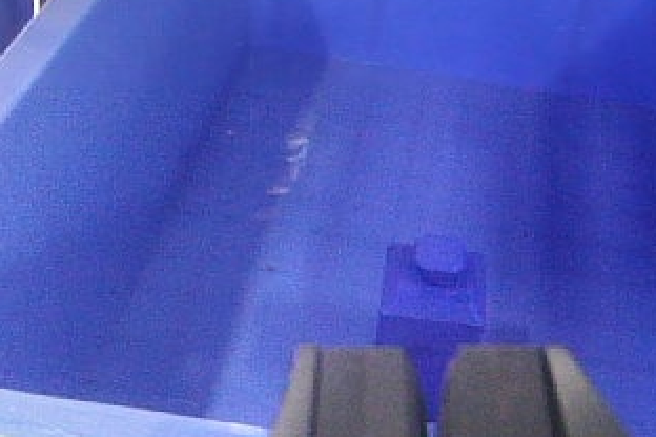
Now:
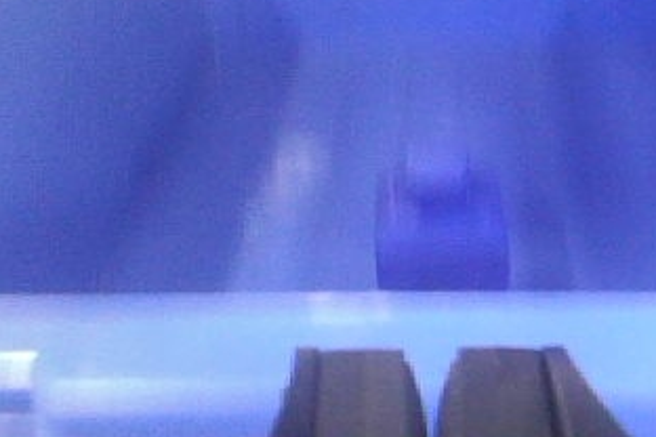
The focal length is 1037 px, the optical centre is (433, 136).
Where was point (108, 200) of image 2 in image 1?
[157, 198]
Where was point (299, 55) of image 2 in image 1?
[326, 67]
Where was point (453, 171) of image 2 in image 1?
[451, 250]
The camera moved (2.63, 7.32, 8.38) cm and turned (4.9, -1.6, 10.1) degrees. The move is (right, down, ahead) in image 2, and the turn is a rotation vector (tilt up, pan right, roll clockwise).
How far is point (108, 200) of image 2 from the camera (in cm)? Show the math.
In image 1: (157, 198)
Lens distortion: small
Corrected for the turn = (157, 198) rotated by (-4.9, 1.6, -10.1) degrees = (208, 332)
Parallax in y = 332 - 200 = 132 px
Pixels from centre = 332 - 136 = 196 px
Depth = (focal length * move down - pixels from centre * move ahead) / parallax = (1037 * 7.32 - 196 * 8.38) / 132 = (7590.84 - 1642.48) / 132 = 5948.36 / 132 = 45.1 cm
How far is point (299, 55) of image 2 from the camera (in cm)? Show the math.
In image 1: (326, 67)
Lens distortion: small
Corrected for the turn = (326, 67) rotated by (-4.9, 1.6, -10.1) degrees = (353, 173)
Parallax in y = 173 - 55 = 118 px
Pixels from centre = 173 - 136 = 37 px
Depth = (focal length * move down - pixels from centre * move ahead) / parallax = (1037 * 7.32 - 37 * 8.38) / 118 = (7590.84 - 310.06) / 118 = 7280.78 / 118 = 61.7 cm
